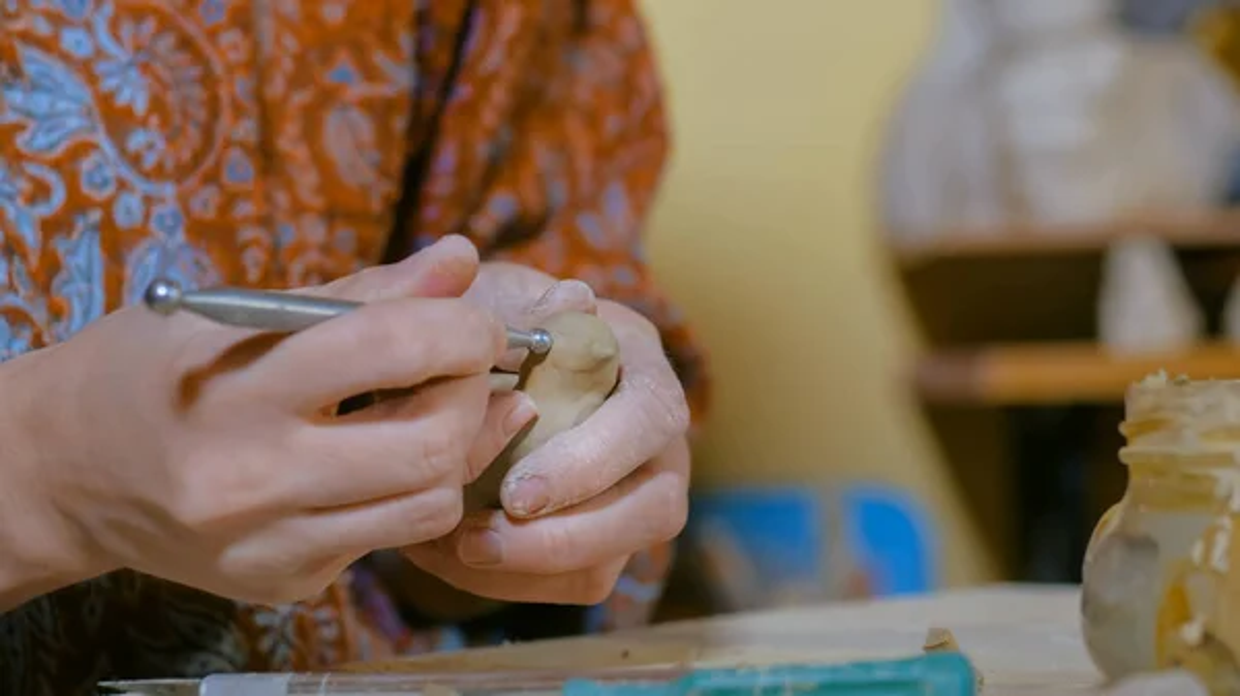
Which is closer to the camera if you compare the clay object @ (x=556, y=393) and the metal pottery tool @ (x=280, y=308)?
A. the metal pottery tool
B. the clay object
A. the metal pottery tool
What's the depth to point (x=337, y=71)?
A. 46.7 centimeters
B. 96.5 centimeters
B. 96.5 centimeters
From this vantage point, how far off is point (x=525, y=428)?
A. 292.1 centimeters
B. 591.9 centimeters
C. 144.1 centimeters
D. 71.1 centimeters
D. 71.1 centimeters
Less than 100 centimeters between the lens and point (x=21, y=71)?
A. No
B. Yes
B. Yes
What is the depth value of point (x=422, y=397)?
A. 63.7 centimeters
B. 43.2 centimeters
A. 63.7 centimeters
